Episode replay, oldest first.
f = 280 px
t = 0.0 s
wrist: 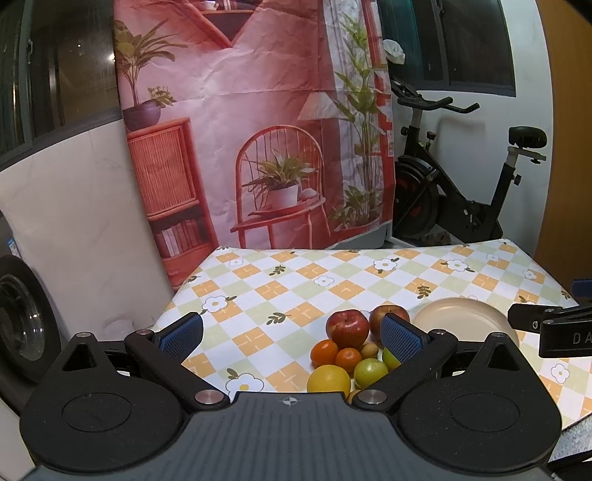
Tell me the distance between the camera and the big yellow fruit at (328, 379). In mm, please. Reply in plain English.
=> The big yellow fruit at (328, 379) is at a depth of 317 millimetres.
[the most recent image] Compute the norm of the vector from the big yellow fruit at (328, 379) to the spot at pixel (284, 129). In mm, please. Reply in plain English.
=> The estimated distance from the spot at pixel (284, 129) to the big yellow fruit at (328, 379) is 943 millimetres.
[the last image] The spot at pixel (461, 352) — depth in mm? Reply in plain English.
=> In camera coordinates, the spot at pixel (461, 352) has a depth of 81 millimetres.
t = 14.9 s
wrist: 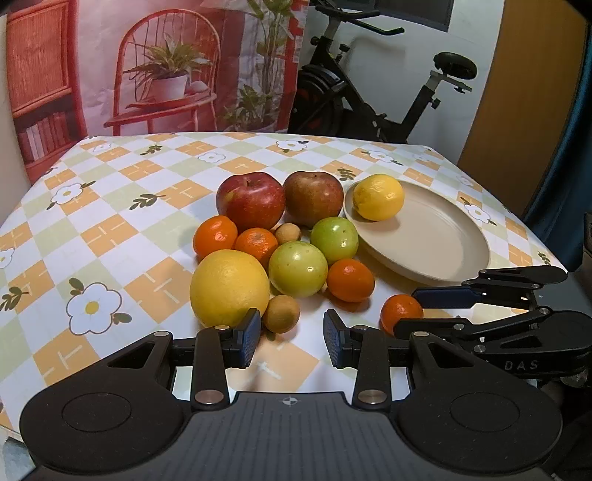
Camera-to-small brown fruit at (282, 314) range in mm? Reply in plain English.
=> The distance between the lens and the small brown fruit at (282, 314) is 195 millimetres.
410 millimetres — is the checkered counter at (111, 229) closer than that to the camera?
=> Yes.
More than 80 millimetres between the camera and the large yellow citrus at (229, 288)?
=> Yes.
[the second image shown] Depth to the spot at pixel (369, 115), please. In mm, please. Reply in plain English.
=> The spot at pixel (369, 115) appears at a camera distance of 1087 millimetres.
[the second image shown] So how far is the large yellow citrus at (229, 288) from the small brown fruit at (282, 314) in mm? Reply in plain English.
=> Going straight from the large yellow citrus at (229, 288) to the small brown fruit at (282, 314) covers 47 millimetres.
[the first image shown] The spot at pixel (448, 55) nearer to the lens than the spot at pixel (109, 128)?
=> No.
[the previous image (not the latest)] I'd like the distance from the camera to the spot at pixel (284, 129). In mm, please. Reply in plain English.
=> The spot at pixel (284, 129) appears at a camera distance of 1013 millimetres.
